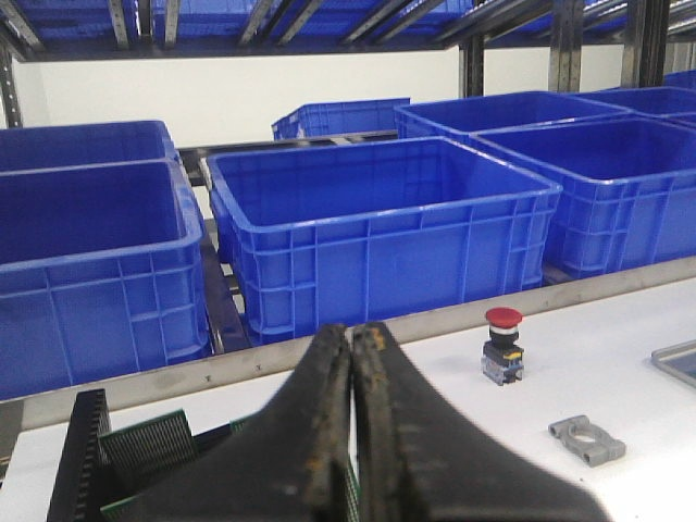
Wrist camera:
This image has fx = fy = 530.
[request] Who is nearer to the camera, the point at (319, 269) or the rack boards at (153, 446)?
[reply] The rack boards at (153, 446)
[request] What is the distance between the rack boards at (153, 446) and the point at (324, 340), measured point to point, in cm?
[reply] 35.0 cm
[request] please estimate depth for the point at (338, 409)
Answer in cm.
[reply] 9.5 cm
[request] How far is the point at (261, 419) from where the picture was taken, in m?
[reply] 0.080 m
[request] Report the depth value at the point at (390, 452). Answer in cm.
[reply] 7.5 cm
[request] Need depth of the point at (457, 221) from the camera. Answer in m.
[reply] 0.658 m
